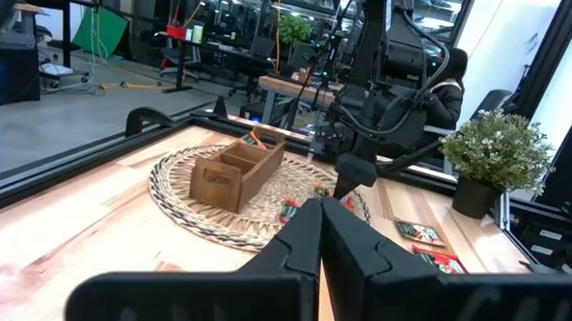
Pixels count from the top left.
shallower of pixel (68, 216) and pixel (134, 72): pixel (68, 216)
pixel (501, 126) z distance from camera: 22.4 inches
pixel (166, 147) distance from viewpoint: 24.7 inches
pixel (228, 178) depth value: 17.4 inches
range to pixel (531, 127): 22.5 inches
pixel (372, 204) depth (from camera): 23.3 inches
